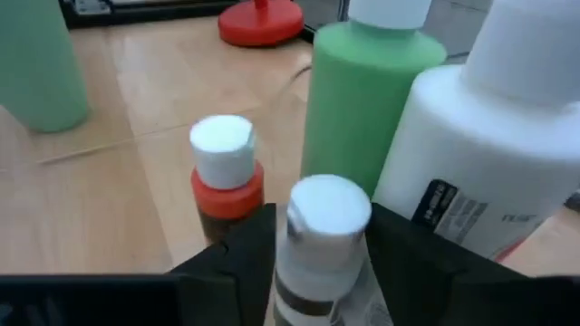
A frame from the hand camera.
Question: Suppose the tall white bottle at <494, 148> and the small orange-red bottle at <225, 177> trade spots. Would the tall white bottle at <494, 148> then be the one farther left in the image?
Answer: yes

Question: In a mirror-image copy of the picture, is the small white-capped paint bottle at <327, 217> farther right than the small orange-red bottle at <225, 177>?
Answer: no

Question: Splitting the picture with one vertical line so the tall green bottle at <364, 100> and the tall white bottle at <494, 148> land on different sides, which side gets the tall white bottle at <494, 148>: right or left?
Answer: right

